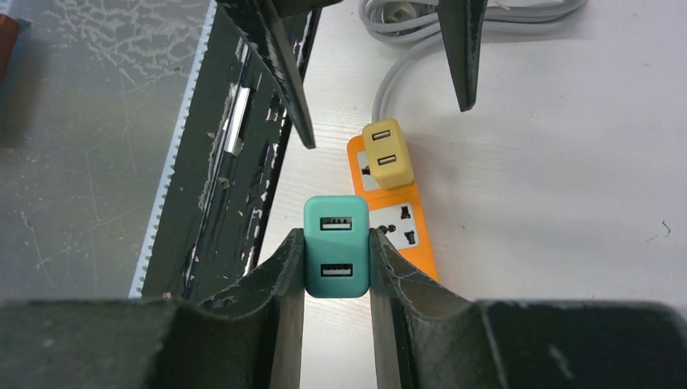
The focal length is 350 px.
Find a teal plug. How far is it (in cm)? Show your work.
Location: (337, 214)
Endpoints: (336, 196), (336, 297)
Size in pixels = 297 - 196 = 101 px
Real size: about 3.9 cm
Depth = focal length * real size / size in pixels = 350 * 3.9 / 101 = 13.5 cm
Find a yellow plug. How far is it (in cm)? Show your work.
Location: (382, 134)
Endpoints: (369, 158), (408, 149)
Size in pixels = sqrt((408 - 369)^2 + (158 - 149)^2) = 40 px
Real size: about 2.6 cm
Depth = focal length * real size / size in pixels = 350 * 2.6 / 40 = 22.8 cm
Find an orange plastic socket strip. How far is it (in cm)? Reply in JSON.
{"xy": [402, 198], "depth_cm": 27.0}
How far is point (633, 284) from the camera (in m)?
0.246
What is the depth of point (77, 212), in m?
0.394
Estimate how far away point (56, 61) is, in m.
0.445
